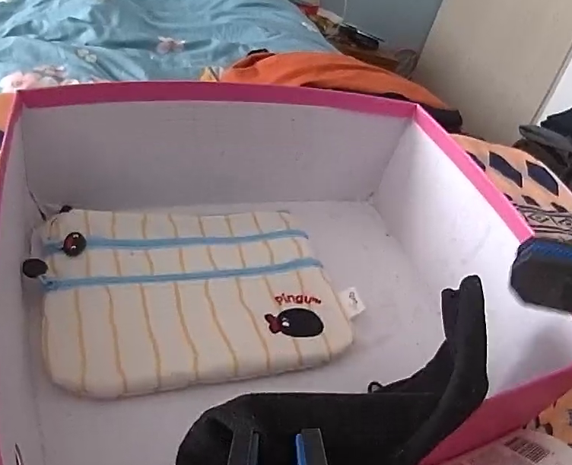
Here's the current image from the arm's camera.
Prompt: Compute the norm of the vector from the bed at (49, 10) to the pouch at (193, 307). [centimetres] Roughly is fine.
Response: 109 cm

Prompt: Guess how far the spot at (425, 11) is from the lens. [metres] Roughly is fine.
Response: 2.19 m

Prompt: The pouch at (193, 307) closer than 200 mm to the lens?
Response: No

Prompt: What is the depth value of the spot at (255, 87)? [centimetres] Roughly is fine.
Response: 31 cm

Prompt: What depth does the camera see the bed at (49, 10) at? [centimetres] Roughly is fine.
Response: 99 cm

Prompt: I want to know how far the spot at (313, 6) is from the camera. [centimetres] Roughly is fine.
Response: 202 cm

